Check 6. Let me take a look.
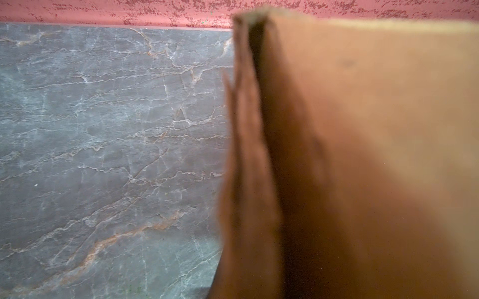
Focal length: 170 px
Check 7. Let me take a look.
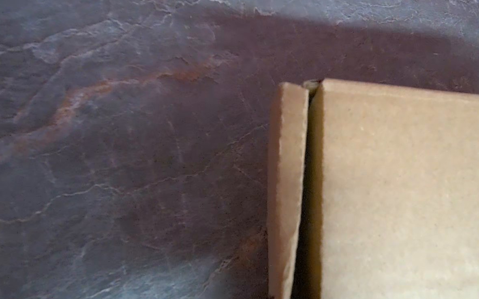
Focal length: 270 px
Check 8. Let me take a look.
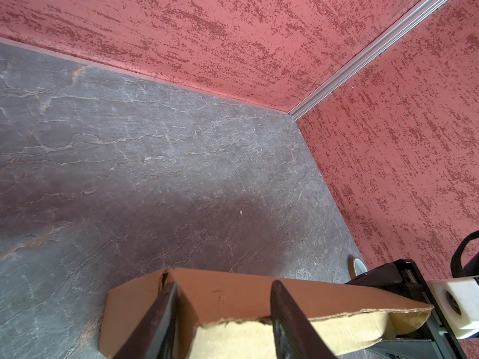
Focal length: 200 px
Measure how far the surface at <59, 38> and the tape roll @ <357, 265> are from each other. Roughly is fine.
approx 33 in
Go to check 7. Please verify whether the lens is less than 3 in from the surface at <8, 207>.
nope
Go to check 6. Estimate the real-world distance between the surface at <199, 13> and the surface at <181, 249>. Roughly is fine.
It comes to 12 in.
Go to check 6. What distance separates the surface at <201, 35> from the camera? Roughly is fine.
10 in from the camera.
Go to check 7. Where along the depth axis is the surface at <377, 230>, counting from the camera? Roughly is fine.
4 in, roughly.
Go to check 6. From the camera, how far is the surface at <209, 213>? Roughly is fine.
About 7 in from the camera.
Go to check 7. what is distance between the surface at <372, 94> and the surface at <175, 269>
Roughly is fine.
About 5 in apart.
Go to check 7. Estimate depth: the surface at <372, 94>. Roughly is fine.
It's 4 in away.
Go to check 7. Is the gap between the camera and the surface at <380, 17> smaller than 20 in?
yep
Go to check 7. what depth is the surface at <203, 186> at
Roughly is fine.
I'd say 6 in.
